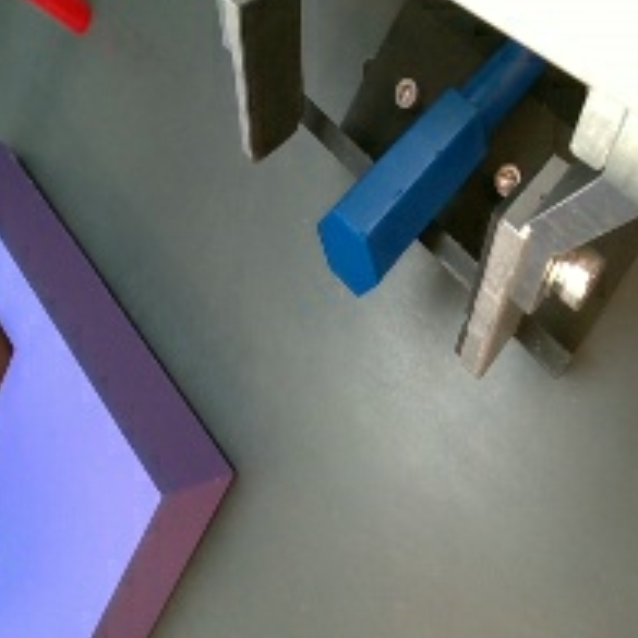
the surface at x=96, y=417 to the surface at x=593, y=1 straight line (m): 0.209
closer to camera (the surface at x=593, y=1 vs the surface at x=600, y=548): surface at x=593, y=1
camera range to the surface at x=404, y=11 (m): 0.217
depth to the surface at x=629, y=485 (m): 0.178
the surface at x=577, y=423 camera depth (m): 0.186
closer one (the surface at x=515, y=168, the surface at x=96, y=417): surface at x=515, y=168
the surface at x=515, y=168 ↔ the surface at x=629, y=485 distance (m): 0.095
